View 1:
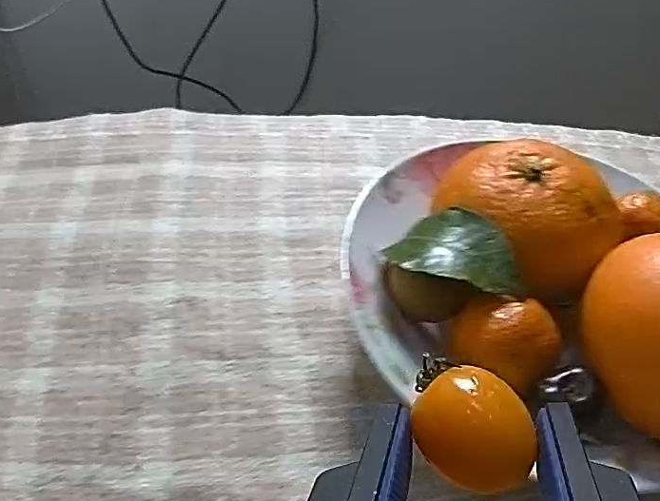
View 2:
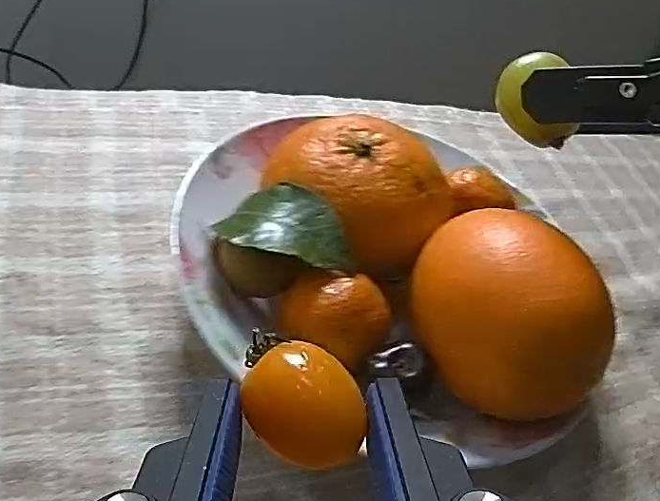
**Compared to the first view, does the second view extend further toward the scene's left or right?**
right

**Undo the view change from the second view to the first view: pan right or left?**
right

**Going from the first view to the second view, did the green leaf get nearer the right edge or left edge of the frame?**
left edge

